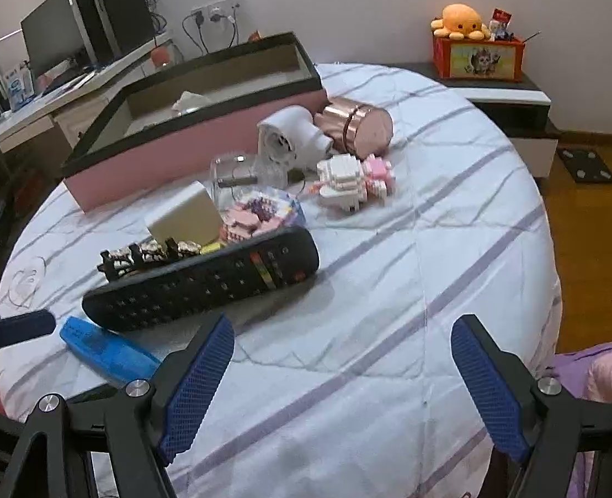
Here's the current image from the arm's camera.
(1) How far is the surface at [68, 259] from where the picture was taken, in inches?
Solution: 10.1 inches
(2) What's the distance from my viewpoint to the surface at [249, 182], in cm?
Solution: 24.5 centimetres
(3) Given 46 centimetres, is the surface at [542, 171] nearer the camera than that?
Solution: no
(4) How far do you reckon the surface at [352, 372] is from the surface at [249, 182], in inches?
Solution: 6.2 inches
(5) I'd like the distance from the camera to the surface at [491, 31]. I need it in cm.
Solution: 89.3 centimetres
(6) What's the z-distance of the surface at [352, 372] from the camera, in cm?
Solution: 14.7 centimetres
